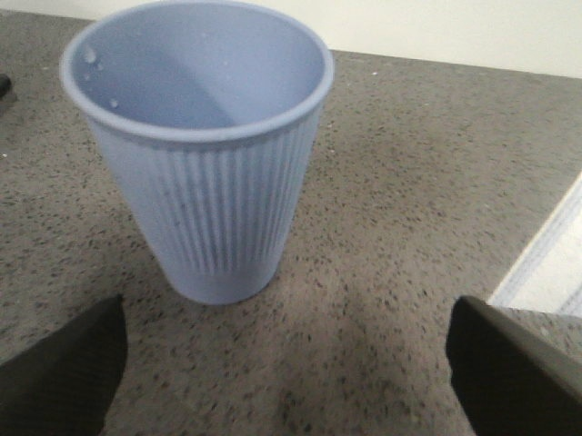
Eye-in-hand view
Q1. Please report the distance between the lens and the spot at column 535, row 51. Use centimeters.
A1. Close to 35.2 centimeters.

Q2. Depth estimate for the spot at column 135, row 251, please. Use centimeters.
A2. It's roughly 22.0 centimeters from the lens.

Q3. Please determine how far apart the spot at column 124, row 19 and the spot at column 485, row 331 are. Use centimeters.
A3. I'd say 14.8 centimeters.

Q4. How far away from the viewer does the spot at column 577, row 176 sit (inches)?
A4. That's 11.2 inches.

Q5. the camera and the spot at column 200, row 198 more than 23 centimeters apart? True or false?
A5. False

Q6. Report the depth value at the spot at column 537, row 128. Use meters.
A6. Estimated at 0.317 meters.

